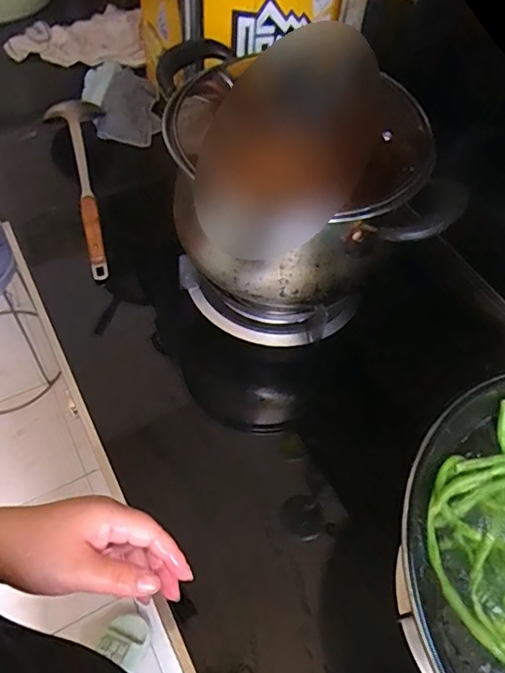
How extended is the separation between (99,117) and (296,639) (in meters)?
0.771

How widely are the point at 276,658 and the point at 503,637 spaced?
0.176 metres

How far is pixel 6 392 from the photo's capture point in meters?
1.421

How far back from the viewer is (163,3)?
733 mm

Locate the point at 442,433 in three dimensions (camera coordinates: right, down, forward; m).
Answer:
(0.145, 0.074, 0.390)

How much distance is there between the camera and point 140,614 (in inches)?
43.96

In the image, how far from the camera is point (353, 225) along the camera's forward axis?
443 millimetres

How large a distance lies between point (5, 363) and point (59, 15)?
89.2 centimetres

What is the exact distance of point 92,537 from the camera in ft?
1.070

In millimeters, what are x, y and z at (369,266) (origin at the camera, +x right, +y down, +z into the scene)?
(118, -71, 518)

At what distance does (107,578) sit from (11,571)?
0.184ft

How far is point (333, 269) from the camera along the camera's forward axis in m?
0.490

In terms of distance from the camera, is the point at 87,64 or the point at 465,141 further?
the point at 87,64

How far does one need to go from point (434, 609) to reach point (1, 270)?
3.393 feet

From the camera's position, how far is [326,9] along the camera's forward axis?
780mm

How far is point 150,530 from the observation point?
34.8cm

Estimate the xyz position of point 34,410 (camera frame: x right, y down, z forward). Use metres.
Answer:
(-0.596, 0.203, 1.402)

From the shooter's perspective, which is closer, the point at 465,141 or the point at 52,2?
the point at 465,141

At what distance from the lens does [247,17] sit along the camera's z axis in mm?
721

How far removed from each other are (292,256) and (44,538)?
0.301m

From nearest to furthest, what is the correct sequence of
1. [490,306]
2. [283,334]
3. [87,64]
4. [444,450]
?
[444,450] < [283,334] < [490,306] < [87,64]

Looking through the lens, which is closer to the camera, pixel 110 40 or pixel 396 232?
pixel 396 232

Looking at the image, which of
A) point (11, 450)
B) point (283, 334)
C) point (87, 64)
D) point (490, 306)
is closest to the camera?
point (283, 334)
